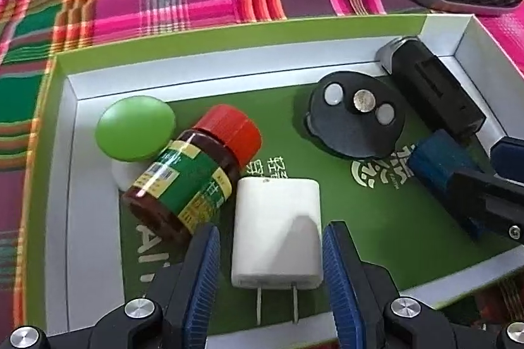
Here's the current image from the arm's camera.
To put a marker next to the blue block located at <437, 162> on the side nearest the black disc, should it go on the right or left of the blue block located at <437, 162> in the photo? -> Left
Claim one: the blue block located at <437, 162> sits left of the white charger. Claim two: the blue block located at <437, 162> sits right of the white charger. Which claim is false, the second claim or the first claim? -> The first claim
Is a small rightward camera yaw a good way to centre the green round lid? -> No
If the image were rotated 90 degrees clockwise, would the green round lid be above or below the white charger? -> Above
